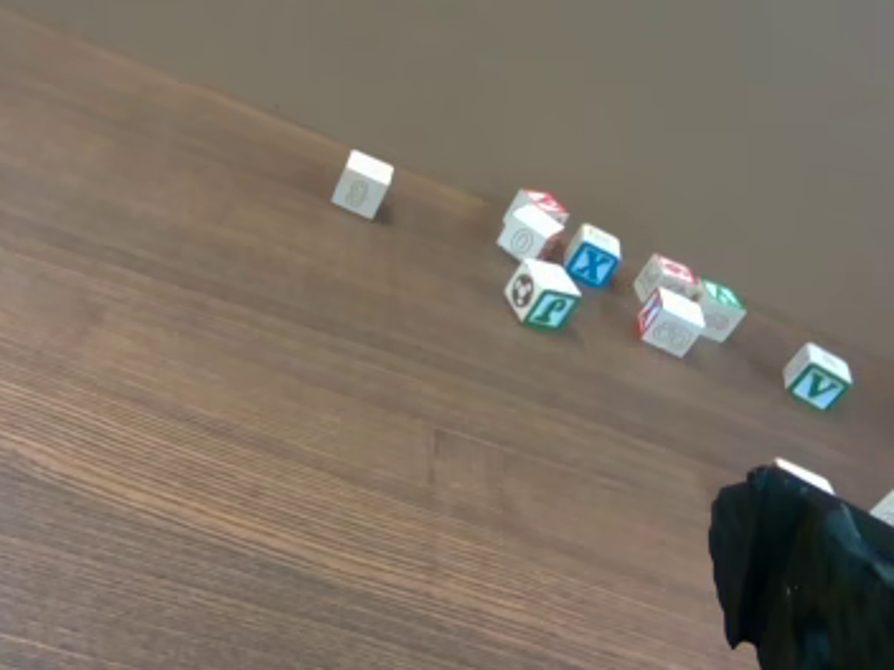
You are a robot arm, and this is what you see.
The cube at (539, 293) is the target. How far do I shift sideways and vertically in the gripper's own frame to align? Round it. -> 5 inches to the right, 7 inches down.
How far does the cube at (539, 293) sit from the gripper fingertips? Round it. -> 17 inches.
